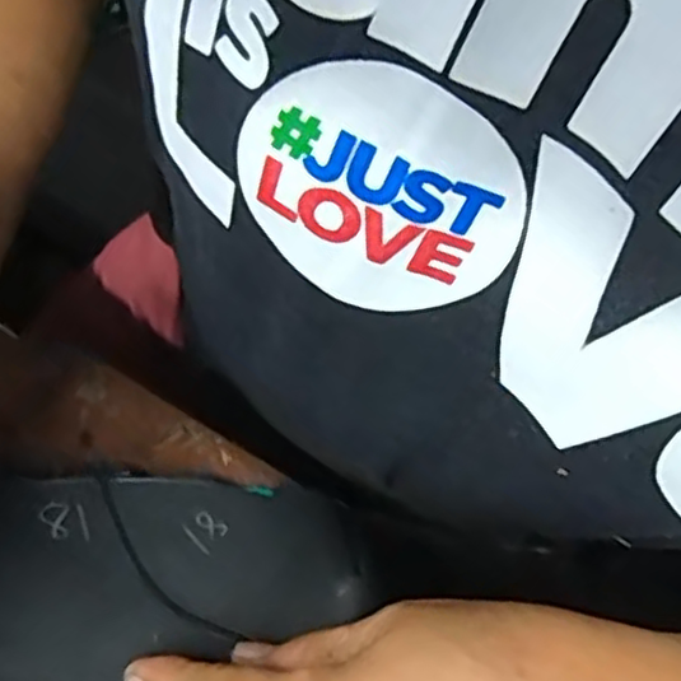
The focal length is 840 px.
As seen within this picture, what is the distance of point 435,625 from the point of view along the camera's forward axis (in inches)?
7.92

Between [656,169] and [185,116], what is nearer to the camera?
[656,169]

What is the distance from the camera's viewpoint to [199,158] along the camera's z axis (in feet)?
0.741

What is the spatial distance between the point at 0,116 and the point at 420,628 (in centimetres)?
20.9

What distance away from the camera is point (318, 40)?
0.613 feet

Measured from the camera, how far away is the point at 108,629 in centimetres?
26.7

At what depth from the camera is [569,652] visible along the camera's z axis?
18.6cm

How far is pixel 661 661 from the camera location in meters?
0.183

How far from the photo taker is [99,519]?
0.930ft

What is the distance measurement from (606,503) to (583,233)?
0.079 metres

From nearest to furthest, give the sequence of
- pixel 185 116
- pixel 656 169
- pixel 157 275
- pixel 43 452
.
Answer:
pixel 656 169, pixel 185 116, pixel 43 452, pixel 157 275

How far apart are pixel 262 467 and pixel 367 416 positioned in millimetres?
51

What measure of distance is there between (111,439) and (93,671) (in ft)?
0.276

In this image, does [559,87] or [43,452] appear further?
[43,452]

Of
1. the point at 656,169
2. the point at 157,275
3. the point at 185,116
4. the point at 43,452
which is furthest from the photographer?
the point at 157,275

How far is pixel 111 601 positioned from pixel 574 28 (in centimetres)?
21.5

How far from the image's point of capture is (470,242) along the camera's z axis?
21.2 centimetres

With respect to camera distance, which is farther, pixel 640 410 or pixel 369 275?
pixel 369 275

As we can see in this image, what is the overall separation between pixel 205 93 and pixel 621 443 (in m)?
0.130

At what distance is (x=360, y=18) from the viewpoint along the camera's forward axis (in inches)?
7.19

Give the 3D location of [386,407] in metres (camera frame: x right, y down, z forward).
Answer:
(0.014, 0.022, 0.263)

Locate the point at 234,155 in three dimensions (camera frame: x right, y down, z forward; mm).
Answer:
(-26, -44, 213)

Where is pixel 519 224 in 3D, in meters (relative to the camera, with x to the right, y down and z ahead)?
(0.042, -0.026, 0.203)
